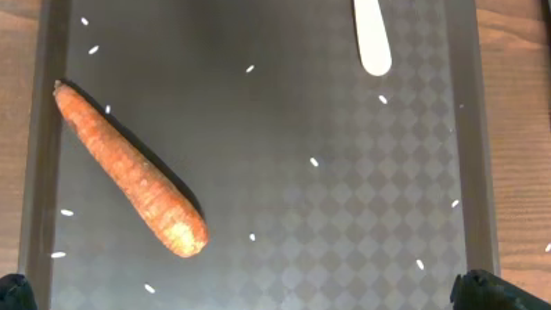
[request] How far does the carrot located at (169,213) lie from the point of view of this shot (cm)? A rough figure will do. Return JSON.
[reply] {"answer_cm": 25}
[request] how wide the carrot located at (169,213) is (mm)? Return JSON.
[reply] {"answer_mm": 21}
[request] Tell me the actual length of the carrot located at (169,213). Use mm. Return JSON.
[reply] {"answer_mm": 128}
